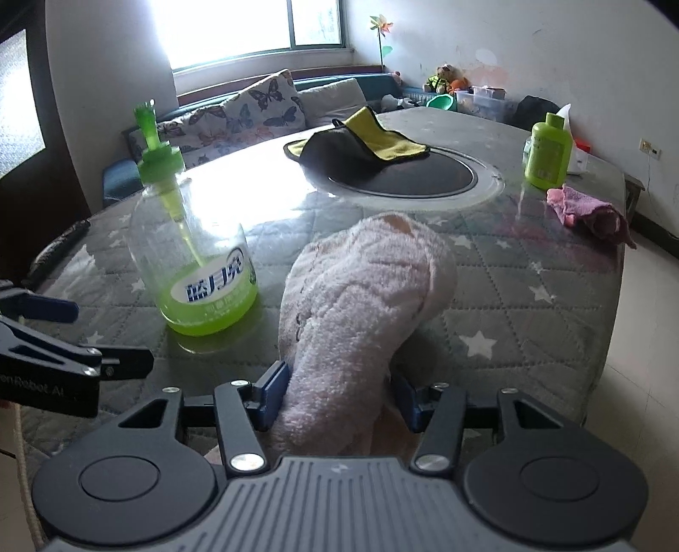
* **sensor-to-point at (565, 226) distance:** 31.0 centimeters
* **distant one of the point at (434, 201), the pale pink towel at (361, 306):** the point at (434, 201)
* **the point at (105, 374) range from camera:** 11.5 centimeters
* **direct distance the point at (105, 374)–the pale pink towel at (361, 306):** 12.3 centimeters
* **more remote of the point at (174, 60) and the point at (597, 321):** the point at (174, 60)
